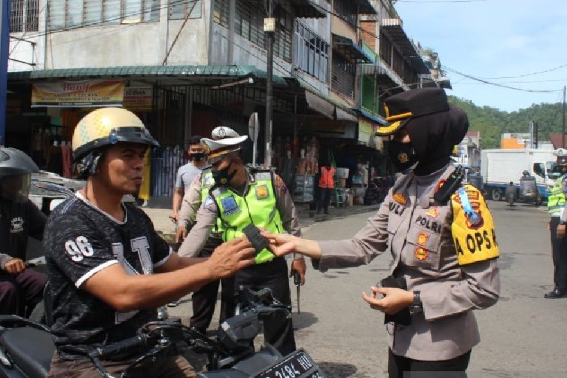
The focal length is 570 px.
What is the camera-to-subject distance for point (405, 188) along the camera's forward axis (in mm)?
2563

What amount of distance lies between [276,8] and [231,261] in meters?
18.5

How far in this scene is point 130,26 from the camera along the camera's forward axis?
53.0 ft

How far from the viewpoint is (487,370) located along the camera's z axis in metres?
4.83

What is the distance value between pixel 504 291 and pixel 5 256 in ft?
22.0

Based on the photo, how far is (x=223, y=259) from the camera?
220 cm

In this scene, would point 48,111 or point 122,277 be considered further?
point 48,111

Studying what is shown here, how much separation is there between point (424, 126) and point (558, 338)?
177 inches

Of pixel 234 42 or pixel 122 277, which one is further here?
pixel 234 42

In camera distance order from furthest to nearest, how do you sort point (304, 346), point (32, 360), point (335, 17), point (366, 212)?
point (335, 17)
point (366, 212)
point (304, 346)
point (32, 360)

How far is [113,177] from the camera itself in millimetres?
2314

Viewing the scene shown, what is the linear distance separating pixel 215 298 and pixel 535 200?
2901cm

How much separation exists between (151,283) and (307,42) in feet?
72.4

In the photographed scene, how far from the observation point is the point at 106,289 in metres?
2.10

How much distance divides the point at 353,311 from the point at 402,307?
185 inches

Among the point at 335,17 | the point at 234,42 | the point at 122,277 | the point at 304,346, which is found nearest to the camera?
the point at 122,277

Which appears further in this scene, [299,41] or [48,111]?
[299,41]

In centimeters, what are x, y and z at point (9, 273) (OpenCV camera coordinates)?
(-180, 55, 378)

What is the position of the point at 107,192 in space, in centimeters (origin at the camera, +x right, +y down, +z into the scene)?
(-72, 1, 235)

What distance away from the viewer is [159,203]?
15902mm

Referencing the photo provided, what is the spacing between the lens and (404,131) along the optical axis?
241 cm

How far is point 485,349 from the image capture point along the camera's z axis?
214 inches

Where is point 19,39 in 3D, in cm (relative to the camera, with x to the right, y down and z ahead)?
(-796, -450, 1722)
